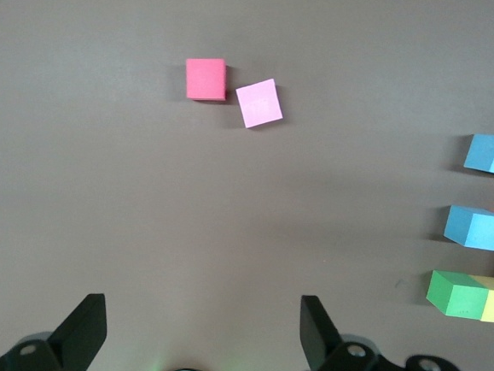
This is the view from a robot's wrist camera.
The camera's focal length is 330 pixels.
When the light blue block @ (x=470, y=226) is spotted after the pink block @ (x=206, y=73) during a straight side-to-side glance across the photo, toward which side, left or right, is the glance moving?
Right.
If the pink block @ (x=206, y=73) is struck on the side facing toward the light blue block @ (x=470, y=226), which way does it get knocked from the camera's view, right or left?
Left.
